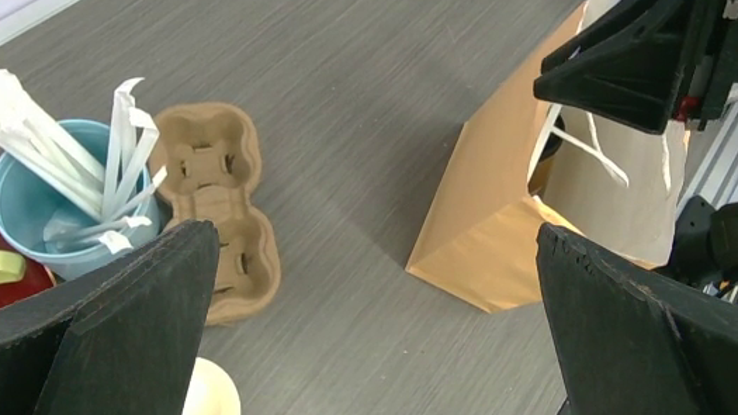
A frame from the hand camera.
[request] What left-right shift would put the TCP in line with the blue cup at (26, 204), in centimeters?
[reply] left 27.8 cm
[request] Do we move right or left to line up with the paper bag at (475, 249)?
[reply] right
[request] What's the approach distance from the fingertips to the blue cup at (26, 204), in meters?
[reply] 0.168 m
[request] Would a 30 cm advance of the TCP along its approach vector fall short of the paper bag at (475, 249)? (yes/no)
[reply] no
